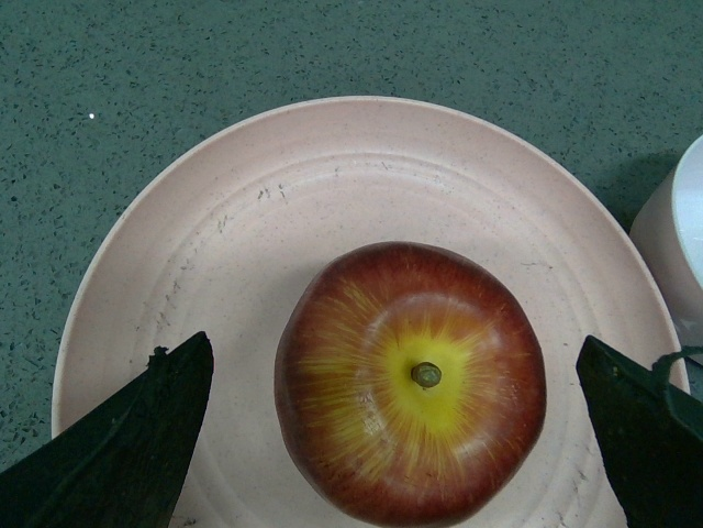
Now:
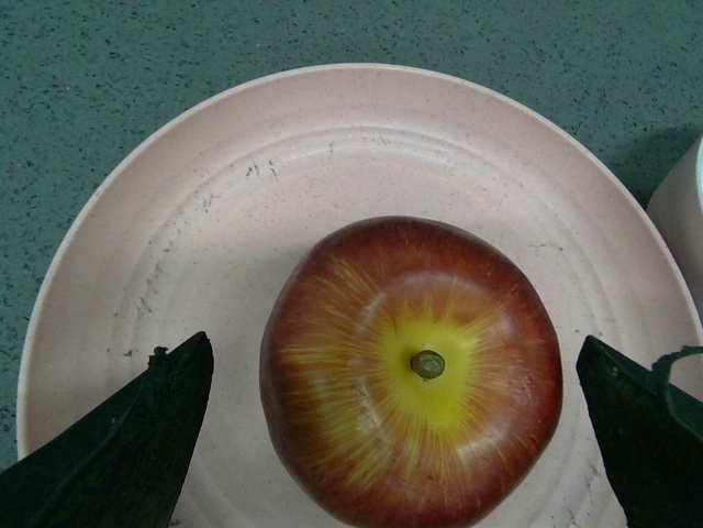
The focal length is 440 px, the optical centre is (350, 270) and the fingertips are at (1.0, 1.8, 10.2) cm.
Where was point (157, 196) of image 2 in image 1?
[176, 218]
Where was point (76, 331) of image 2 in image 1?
[102, 344]
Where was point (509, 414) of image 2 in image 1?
[497, 418]
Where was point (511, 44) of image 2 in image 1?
[504, 74]
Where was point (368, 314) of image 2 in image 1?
[374, 330]
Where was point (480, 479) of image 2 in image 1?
[472, 476]
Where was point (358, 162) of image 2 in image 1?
[362, 186]
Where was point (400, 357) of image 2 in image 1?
[402, 368]
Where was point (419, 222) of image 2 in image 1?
[418, 248]
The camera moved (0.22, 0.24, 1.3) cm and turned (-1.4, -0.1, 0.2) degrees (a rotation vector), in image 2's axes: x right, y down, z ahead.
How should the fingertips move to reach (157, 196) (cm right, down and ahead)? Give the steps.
Same point in image 1: (176, 218)
Lens distortion: small
Without the rotation = (176, 218) rotated by (1.4, 0.1, -0.2) degrees = (176, 208)
Shift in x = 176 - 157 = 19 px
Pixels from centre = 176 - 350 = -174 px
Depth = (focal length × move right - pixels from centre × move ahead) / shift = (440 × 0.22 - (-174) × 1.3) / 19 = (96.8 - (-226.2)) / 19 = 323 / 19 = 17.0 cm
Right of the camera = (x - centre x) × depth / focal length = (157 - 350) × 17.0 / 440 = -7.5 cm
Down from the camera = (y - centre y) × depth / focal length = (196 - 270) × 17.0 / 440 = -2.9 cm
Offset = (right, down, depth) - fingertips = (-7.5, -2.9, 17.0) - (1.0, 1.8, 10.2) = (-8.5, -4.7, 6.8) cm
Between the fingers? no
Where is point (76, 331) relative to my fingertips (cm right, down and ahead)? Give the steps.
Same point in image 1: (102, 344)
Lens distortion: small
Without the rotation = (102, 344) rotated by (1.4, 0.1, -0.2) degrees = (104, 334)
Shift in x = 104 - 76 = 28 px
Pixels from centre = 104 - 350 = -246 px
Depth = (focal length × move right - pixels from centre × move ahead) / shift = (440 × 0.22 - (-246) × 1.3) / 28 = (96.8 - (-319.8)) / 28 = 416.6 / 28 = 14.9 cm
Right of the camera = (x - centre x) × depth / focal length = (76 - 350) × 14.9 / 440 = -9.3 cm
Down from the camera = (y - centre y) × depth / focal length = (331 - 270) × 14.9 / 440 = 2.1 cm
Offset = (right, down, depth) - fingertips = (-9.3, 2.1, 14.9) - (1.0, 1.8, 10.2) = (-10.3, 0.3, 4.7) cm
Between the fingers? no
